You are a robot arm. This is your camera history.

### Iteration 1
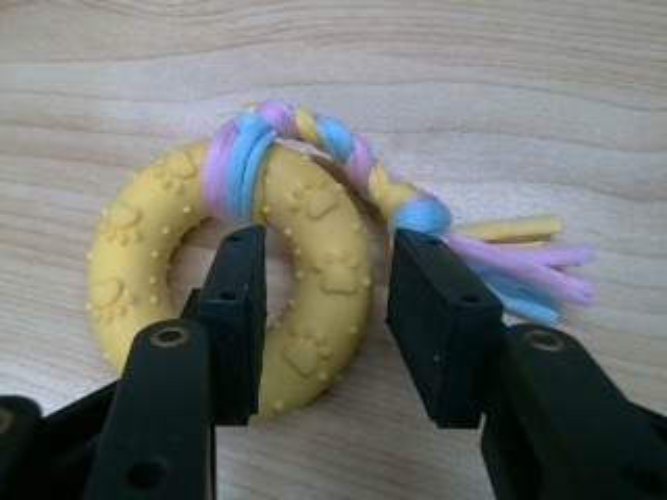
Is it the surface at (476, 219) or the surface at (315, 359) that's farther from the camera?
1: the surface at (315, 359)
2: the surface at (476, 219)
2

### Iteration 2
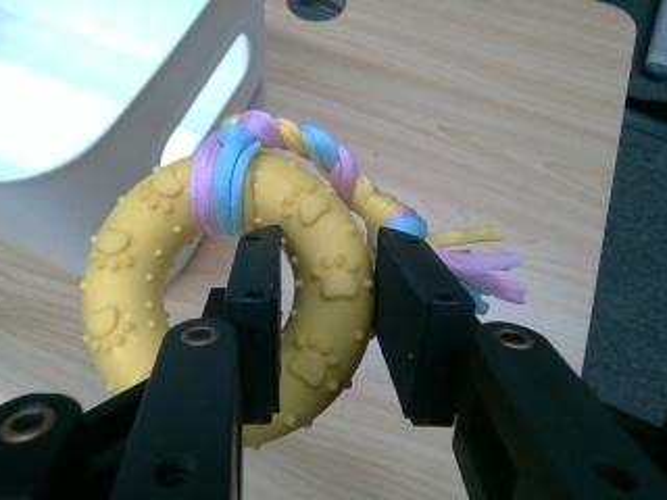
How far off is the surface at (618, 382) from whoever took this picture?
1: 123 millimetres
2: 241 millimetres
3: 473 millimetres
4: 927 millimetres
4
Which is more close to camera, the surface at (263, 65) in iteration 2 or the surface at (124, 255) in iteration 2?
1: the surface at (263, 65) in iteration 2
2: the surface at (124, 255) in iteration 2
2

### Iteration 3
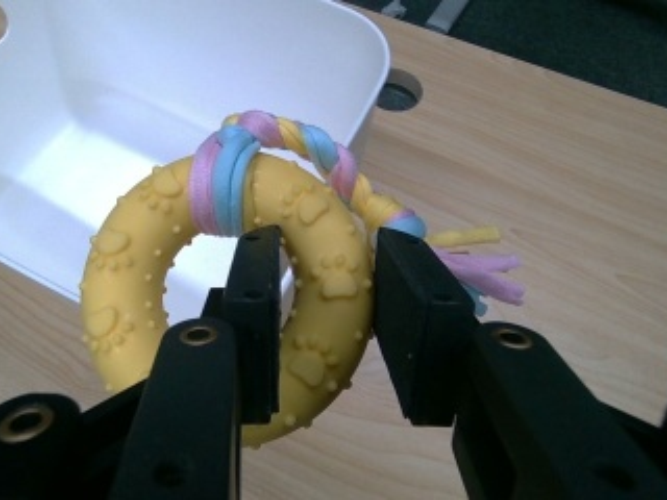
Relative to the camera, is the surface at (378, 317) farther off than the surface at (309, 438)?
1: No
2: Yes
1
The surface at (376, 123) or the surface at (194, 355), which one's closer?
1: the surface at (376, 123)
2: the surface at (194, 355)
2

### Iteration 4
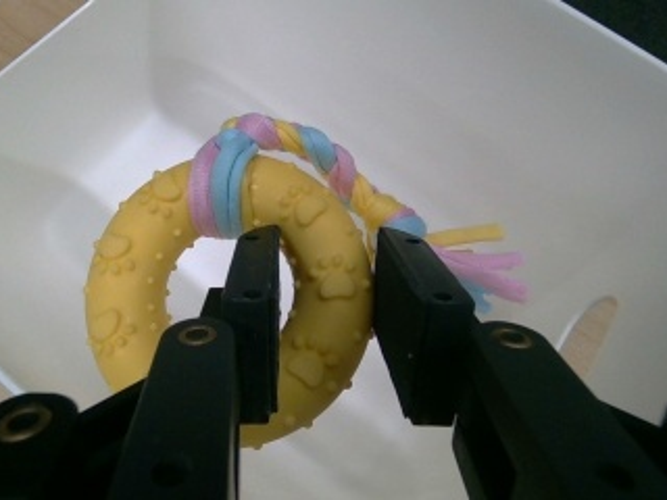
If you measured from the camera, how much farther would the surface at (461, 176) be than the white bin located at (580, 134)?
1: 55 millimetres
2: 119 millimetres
1

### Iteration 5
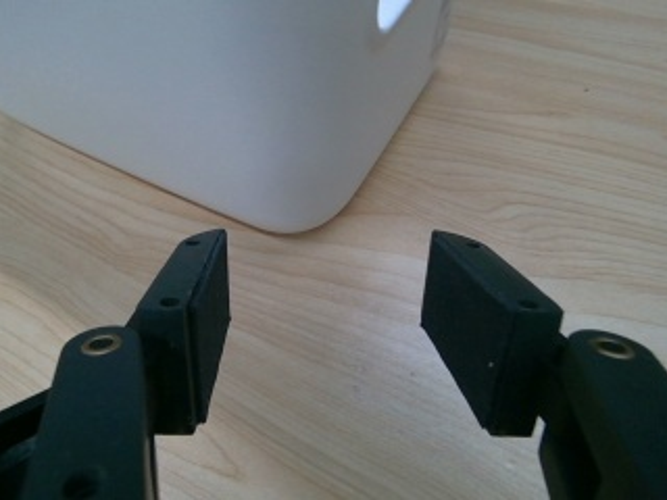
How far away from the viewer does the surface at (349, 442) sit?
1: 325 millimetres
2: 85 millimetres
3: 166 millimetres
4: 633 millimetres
3
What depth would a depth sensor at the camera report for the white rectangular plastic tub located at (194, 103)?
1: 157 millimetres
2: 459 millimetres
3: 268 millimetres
1
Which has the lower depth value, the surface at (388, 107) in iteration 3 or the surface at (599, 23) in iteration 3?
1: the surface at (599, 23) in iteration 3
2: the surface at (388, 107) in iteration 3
2
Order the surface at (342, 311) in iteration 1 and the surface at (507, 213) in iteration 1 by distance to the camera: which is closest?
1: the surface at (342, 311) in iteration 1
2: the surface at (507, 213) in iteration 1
1
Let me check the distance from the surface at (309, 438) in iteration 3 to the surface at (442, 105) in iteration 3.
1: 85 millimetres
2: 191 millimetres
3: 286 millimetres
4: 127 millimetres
3
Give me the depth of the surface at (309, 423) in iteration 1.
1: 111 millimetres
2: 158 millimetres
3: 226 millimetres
1
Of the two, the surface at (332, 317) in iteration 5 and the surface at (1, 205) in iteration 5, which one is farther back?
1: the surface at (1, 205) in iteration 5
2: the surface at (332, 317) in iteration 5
1
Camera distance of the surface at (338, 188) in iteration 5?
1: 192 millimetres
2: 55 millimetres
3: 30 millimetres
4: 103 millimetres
1
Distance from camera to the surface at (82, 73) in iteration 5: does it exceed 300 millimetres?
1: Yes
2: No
2
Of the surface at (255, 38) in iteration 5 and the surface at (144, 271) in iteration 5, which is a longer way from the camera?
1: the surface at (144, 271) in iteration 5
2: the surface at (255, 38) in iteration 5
1
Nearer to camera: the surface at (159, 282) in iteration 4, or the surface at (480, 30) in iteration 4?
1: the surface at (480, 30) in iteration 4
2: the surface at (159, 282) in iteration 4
2
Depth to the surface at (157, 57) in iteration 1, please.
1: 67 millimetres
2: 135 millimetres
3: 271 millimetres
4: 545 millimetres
2
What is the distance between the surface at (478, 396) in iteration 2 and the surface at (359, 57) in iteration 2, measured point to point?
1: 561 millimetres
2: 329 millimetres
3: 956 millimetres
2
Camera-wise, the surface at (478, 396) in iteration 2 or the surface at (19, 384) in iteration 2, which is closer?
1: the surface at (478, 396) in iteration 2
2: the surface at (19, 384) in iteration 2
1
